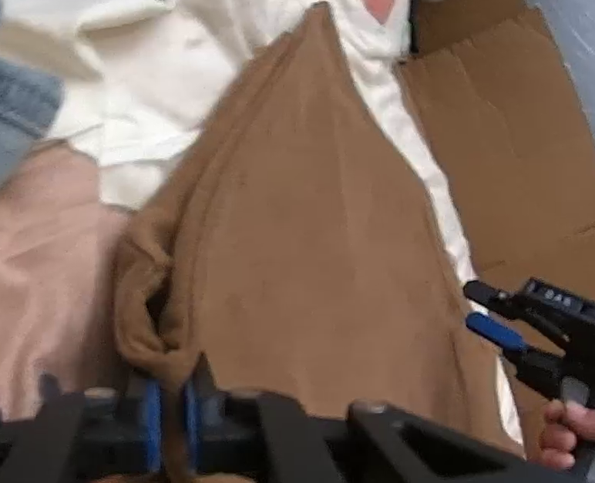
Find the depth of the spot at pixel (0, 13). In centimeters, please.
10.9

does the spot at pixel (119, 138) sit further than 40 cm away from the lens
no

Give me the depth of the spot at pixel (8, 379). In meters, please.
0.137

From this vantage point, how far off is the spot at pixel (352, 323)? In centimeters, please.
29.9

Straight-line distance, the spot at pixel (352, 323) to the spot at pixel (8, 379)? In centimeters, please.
19.5

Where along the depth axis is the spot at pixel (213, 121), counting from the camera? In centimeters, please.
26.6

